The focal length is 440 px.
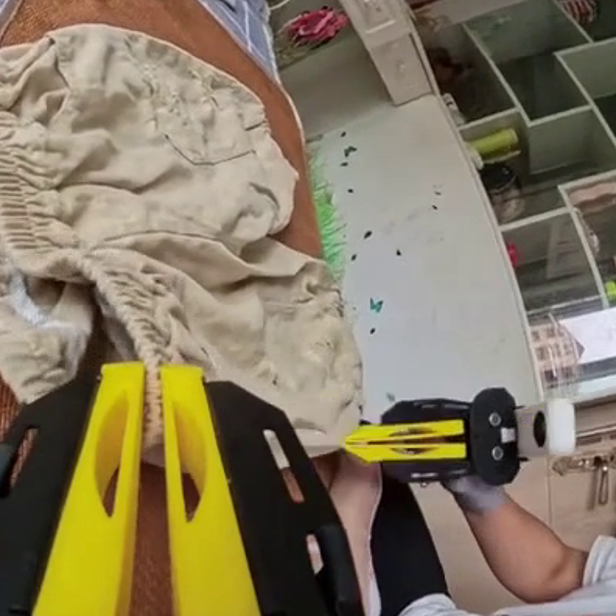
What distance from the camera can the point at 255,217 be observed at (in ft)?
2.601

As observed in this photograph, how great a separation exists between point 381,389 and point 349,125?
76.90 inches

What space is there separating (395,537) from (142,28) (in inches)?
47.14

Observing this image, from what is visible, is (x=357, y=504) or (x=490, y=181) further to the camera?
(x=490, y=181)

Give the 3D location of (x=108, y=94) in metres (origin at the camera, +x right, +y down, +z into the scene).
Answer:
(-0.241, -0.294, 0.507)

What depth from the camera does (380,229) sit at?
2.961 meters

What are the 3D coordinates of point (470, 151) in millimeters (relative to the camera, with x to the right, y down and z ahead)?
(1166, -1061, 2965)

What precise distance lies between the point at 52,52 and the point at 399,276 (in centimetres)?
254.4

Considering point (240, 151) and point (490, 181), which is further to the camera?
point (490, 181)

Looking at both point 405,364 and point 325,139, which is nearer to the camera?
point 405,364

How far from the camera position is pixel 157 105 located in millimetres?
653

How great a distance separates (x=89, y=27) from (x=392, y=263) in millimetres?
2486

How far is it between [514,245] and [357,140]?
1.306 meters

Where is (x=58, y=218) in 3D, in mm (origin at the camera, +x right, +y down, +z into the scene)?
(-239, -96, 381)

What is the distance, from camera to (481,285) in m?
2.630

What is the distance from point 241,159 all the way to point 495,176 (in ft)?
8.850

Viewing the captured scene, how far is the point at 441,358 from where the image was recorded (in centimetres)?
258.5

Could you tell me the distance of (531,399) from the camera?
92.44 inches

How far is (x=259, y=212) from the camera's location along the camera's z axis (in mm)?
807

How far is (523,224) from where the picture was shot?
8.969 ft

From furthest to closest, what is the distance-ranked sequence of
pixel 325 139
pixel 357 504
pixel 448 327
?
pixel 325 139
pixel 448 327
pixel 357 504

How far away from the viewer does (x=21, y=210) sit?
1.115 feet

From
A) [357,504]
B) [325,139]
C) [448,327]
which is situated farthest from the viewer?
[325,139]
